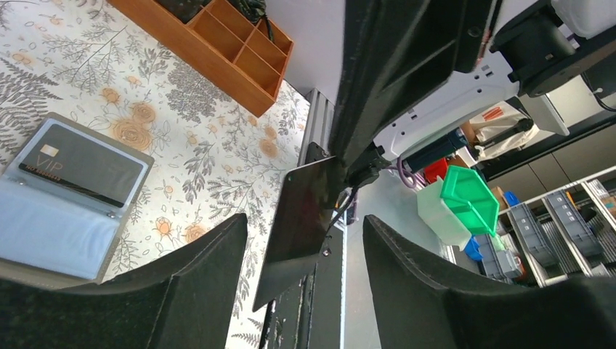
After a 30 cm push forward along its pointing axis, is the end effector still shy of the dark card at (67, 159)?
no
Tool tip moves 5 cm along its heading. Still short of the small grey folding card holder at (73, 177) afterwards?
yes
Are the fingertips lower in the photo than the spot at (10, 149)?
yes
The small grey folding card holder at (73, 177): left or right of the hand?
left
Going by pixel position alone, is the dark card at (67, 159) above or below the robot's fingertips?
above
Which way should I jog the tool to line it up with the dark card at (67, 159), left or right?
left
